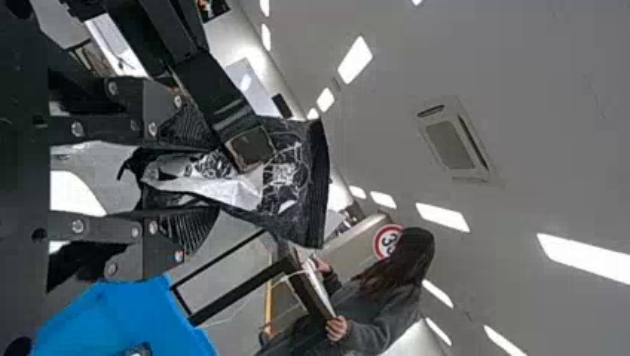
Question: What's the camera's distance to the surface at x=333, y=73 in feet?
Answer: approximately 17.0 ft

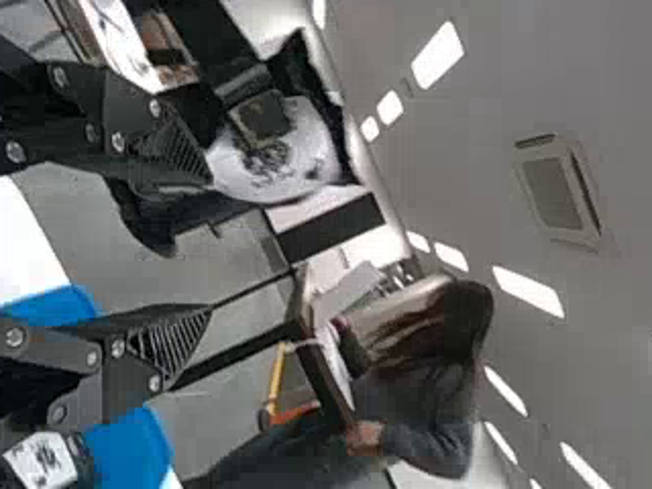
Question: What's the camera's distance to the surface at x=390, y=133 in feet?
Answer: approximately 21.9 ft

